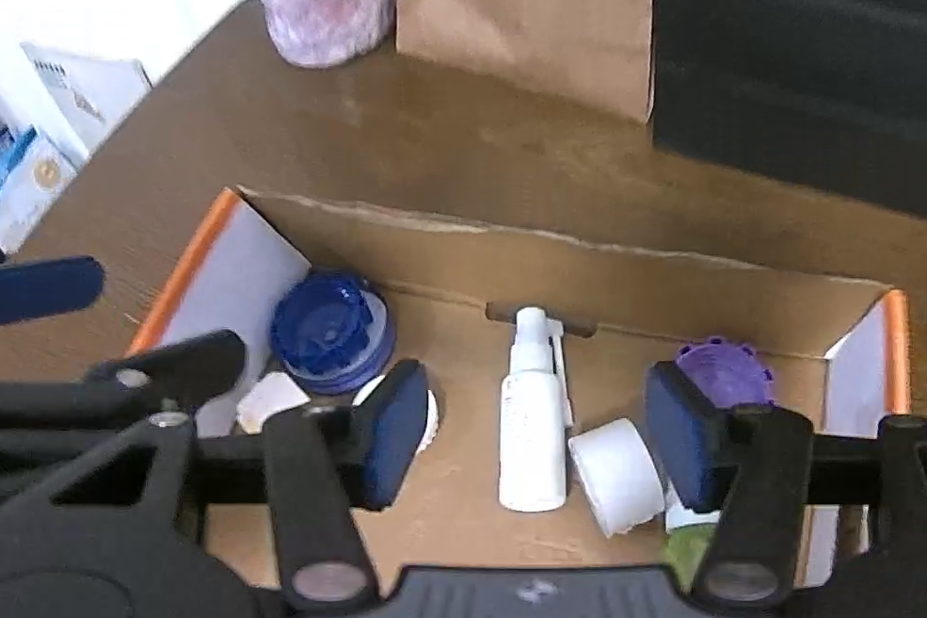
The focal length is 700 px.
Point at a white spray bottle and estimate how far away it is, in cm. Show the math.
Pixel: (534, 413)
Endpoints: (500, 410), (569, 410)
Size in the image = 569 − 500 = 69 px
Physical size ≈ 3.1 cm
Depth = focal length × physical size ÷ size in the image = 700 × 3.1 ÷ 69 = 31.4 cm
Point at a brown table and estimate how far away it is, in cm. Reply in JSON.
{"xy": [444, 135], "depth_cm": 45.4}
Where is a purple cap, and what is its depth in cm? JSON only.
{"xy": [722, 365], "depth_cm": 30.3}
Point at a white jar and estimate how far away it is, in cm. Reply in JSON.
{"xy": [618, 474], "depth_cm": 26.0}
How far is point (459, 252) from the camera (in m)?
0.33
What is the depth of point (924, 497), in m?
0.07
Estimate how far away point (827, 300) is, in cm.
28.4
